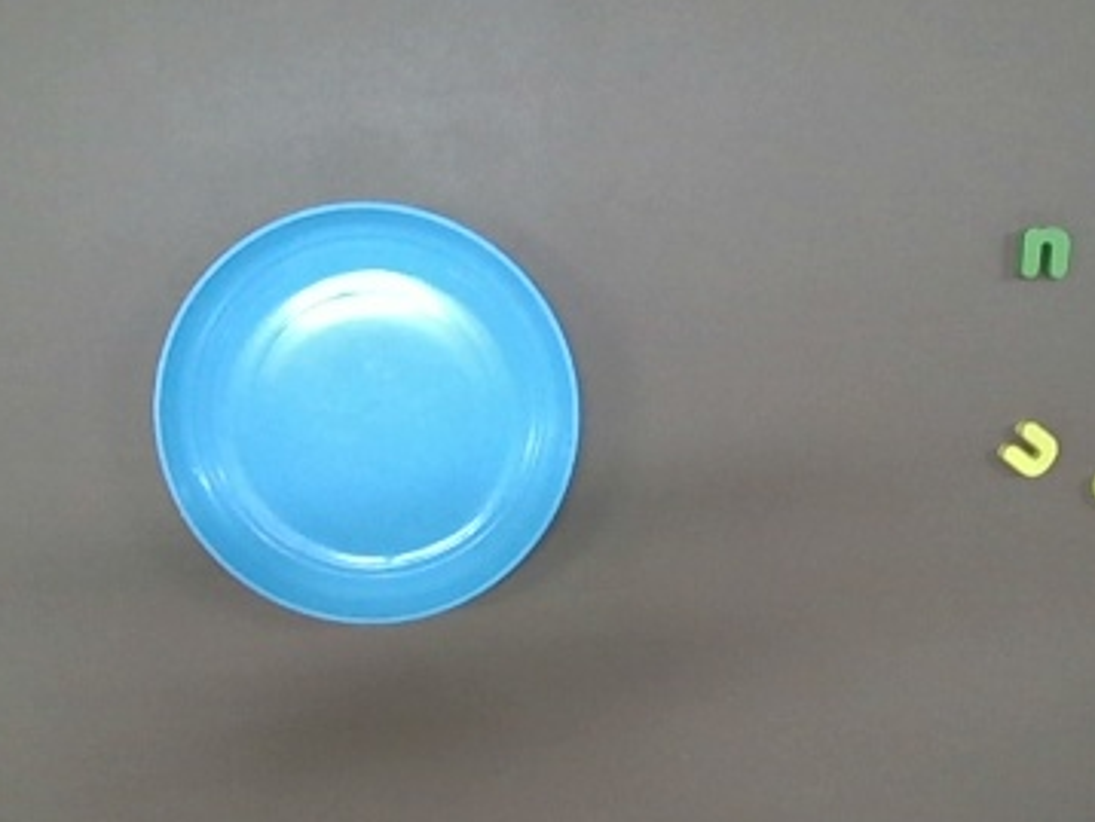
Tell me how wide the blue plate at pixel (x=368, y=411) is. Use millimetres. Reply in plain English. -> From the image, the width of the blue plate at pixel (x=368, y=411) is estimated at 198 millimeters.
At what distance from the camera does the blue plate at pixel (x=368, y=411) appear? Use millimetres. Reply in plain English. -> Looking through the camera, the blue plate at pixel (x=368, y=411) is about 571 millimeters away.
